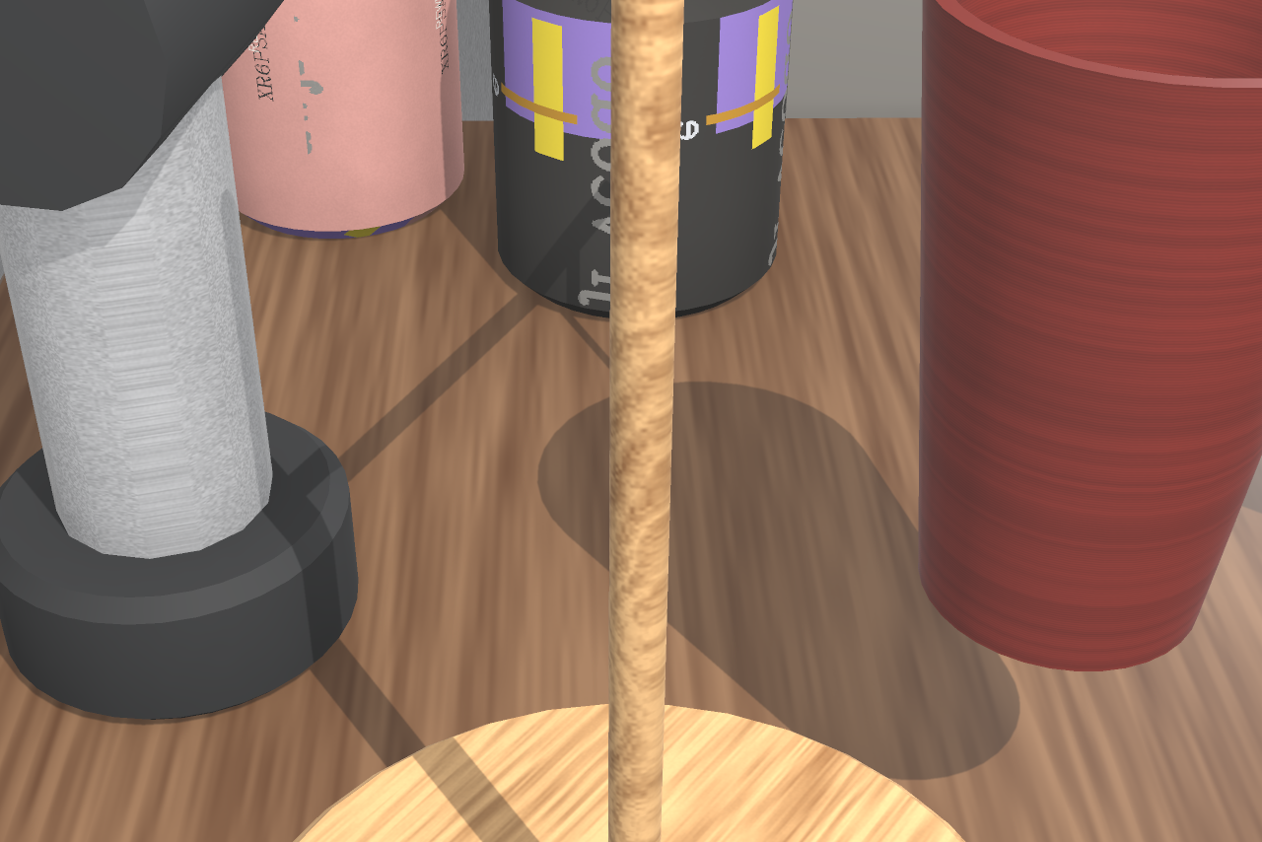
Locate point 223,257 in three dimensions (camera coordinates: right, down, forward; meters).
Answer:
(-0.082, -0.033, 0.358)

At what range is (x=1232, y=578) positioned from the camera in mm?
435

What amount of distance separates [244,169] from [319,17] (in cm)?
6.3

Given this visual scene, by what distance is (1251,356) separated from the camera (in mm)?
269

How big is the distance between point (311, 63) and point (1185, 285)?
0.338m

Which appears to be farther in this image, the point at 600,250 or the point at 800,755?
the point at 600,250

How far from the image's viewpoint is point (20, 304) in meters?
0.354

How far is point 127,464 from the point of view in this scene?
367 millimetres

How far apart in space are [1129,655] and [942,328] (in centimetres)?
7.0

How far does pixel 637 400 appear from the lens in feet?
0.785

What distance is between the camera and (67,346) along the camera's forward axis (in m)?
0.353

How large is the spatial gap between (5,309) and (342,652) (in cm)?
19.4

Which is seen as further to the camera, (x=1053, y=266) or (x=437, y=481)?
(x=437, y=481)

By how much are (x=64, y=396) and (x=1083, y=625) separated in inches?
8.06

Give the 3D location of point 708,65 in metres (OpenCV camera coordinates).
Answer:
(0.021, -0.097, 0.484)

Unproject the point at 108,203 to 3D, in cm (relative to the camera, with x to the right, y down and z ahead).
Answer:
(-9.8, -4.1, 33.4)

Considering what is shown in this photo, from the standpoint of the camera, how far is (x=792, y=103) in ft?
8.183

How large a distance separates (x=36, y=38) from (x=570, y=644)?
0.182 meters

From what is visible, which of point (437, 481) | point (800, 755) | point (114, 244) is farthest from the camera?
point (437, 481)

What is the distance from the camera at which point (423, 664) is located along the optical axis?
406mm

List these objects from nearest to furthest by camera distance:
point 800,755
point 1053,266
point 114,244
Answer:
1. point 1053,266
2. point 114,244
3. point 800,755

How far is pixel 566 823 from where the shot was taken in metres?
0.348

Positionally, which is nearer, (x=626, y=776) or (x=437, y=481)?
(x=626, y=776)
